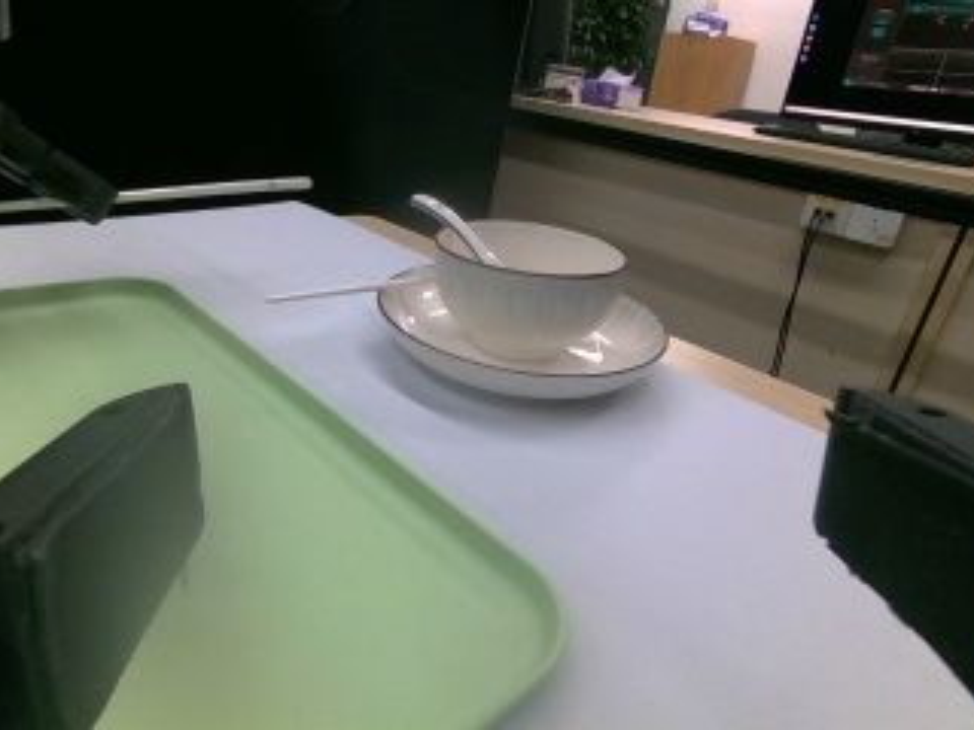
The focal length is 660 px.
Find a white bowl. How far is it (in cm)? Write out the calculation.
Pixel: (525, 308)
Edge pixels: (436, 276), (613, 306)
Apparent span = sqrt((613 - 436)^2 + (306 - 276)^2) = 180 px
True span ≈ 10.1 cm
Depth = focal length * true span / apparent span = 660 * 10.1 / 180 = 37.0 cm
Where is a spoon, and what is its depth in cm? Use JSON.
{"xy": [427, 205], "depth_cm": 41.4}
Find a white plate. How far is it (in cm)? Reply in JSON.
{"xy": [540, 381], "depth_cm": 34.3}
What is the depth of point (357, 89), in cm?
103.6
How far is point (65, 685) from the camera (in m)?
0.060
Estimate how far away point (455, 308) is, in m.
0.382
